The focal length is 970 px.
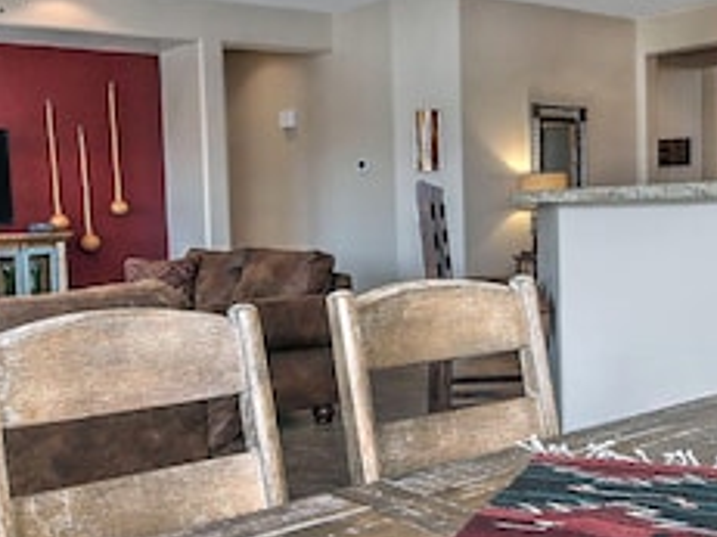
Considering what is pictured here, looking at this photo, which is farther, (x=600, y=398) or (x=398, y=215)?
(x=398, y=215)

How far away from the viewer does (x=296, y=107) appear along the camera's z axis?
8.03m

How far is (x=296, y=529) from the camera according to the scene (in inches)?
39.8

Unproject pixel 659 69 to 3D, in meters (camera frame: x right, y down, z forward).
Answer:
(2.55, -1.68, 8.23)

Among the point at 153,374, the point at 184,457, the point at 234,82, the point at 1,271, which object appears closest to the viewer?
the point at 153,374

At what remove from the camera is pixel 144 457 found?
8.76 feet

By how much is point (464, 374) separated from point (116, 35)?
4090 millimetres

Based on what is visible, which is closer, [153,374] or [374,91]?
[153,374]

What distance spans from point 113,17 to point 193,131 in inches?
39.9

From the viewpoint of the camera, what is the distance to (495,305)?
1511 mm

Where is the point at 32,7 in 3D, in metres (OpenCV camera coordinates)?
(-2.08, -1.66, 6.19)

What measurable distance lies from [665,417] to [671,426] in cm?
7

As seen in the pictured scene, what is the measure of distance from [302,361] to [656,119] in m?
4.96

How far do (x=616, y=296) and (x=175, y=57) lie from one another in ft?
16.3

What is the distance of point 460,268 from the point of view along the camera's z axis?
6.59m

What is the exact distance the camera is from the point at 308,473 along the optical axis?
3.76 m

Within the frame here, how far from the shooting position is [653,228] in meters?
2.99

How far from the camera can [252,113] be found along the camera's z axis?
8316mm

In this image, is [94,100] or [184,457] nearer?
[184,457]

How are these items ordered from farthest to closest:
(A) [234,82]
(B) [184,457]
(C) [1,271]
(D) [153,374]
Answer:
(A) [234,82]
(C) [1,271]
(B) [184,457]
(D) [153,374]

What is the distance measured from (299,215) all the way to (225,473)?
271 inches

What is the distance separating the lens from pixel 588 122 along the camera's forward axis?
7601mm

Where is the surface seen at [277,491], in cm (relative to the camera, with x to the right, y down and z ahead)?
(-10, 28, 122)
